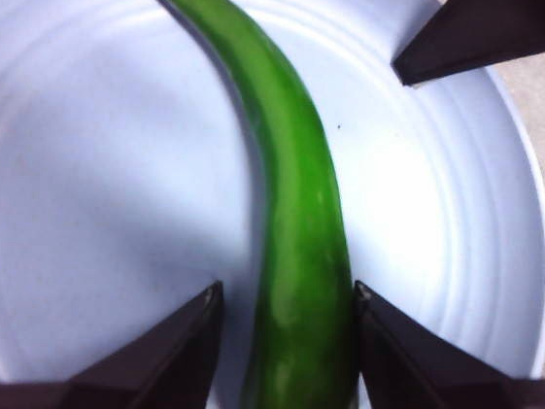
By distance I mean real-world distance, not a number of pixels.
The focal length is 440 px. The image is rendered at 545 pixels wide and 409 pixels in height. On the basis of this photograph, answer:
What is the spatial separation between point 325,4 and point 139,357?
0.152 meters

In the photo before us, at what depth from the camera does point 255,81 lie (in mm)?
143

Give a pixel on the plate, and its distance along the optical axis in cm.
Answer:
(86, 169), 14.7 cm

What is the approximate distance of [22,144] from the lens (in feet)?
0.469

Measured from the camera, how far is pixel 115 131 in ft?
0.499

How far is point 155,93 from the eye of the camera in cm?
15.8

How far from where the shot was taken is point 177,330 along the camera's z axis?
0.328 feet

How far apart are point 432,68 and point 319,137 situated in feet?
0.234

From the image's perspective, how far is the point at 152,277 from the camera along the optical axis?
0.475ft

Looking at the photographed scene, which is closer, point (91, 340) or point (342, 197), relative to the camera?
point (91, 340)

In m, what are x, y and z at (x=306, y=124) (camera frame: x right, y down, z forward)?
(0.011, -0.025, 0.137)

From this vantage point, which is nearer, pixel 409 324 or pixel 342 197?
pixel 409 324

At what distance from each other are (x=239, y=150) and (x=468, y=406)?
11.5 centimetres

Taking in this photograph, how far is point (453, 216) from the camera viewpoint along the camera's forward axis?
17.8cm

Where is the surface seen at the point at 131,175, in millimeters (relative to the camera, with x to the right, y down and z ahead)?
(-47, -10, 151)

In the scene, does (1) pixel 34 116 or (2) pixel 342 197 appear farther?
(2) pixel 342 197

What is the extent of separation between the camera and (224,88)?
164mm

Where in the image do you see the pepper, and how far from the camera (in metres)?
[301, 225], 0.124 metres

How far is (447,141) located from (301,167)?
0.275ft
